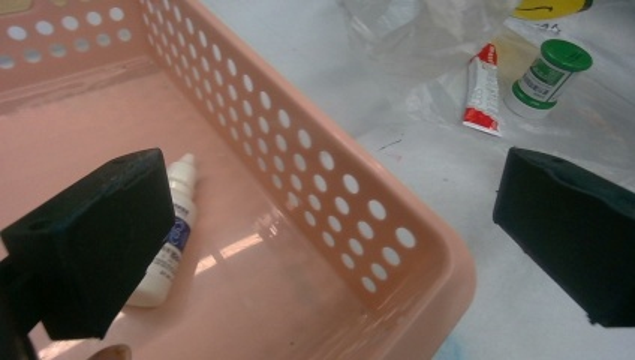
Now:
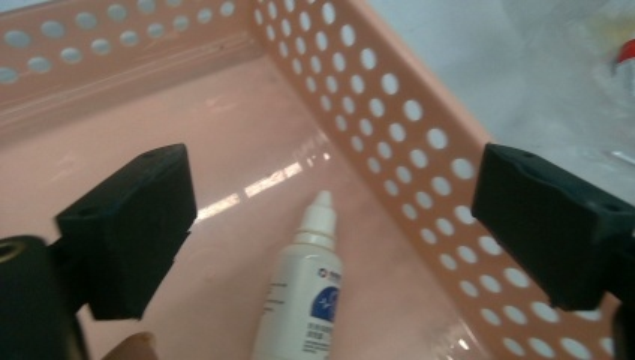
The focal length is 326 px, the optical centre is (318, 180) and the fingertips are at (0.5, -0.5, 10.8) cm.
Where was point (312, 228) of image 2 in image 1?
[173, 177]
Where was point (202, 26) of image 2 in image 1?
[103, 48]
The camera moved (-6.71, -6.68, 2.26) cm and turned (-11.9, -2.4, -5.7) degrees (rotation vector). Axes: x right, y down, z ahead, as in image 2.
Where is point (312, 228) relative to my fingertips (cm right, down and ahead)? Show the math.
In image 1: (173, 177)
Lens distortion: small
Corrected for the turn = (173, 177) rotated by (11.9, 2.4, 5.7) degrees = (190, 95)
Disparity in y = 95 - 228 = -133 px
Pixels from centre = 95 - 180 = -85 px
Depth = (focal length · move down - pixels from centre · move ahead) / disparity = (326 · (-6.68) - (-85) · 2.26) / (-133) = (-2177.68 - (-192.1)) / (-133) = -1985.58 / (-133) = 14.9 cm
Right of the camera = (x - centre x) · depth / focal length = (312 - 318) · 14.9 / 326 = -0.3 cm
Down from the camera = (y - centre y) · depth / focal length = (228 - 180) · 14.9 / 326 = 2.2 cm
Offset = (right, down, depth) - fingertips = (-0.3, 2.2, 14.9) - (0.5, -0.5, 10.8) = (-0.8, 2.7, 4.1) cm
Between the fingers? no
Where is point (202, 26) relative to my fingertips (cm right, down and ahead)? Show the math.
In image 1: (103, 48)
Lens distortion: small
Corrected for the turn = (103, 48) rotated by (11.9, 2.4, 5.7) degrees = (116, -57)
Disparity in x = 116 - 202 = -86 px
Pixels from centre = 116 - 318 = -202 px
Depth = (focal length · move right - pixels from centre · move ahead) / disparity = (326 · (-6.71) - (-202) · 2.26) / (-86) = (-2187.46 - (-456.52)) / (-86) = -1730.94 / (-86) = 20.1 cm
Right of the camera = (x - centre x) · depth / focal length = (202 - 318) · 20.1 / 326 = -7.2 cm
Down from the camera = (y - centre y) · depth / focal length = (26 - 180) · 20.1 / 326 = -9.5 cm
Offset = (right, down, depth) - fingertips = (-7.2, -9.5, 20.1) - (0.5, -0.5, 10.8) = (-7.7, -9.0, 9.3) cm
Between the fingers? no
